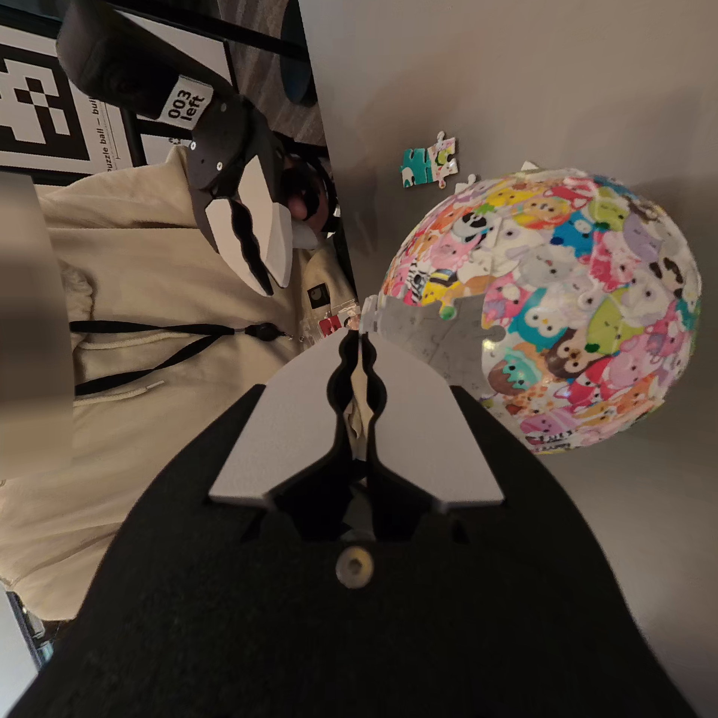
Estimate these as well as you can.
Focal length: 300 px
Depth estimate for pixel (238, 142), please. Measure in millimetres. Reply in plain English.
That's 217 mm.
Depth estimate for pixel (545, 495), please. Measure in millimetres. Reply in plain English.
That's 64 mm.
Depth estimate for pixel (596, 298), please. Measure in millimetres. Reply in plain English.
That's 91 mm.
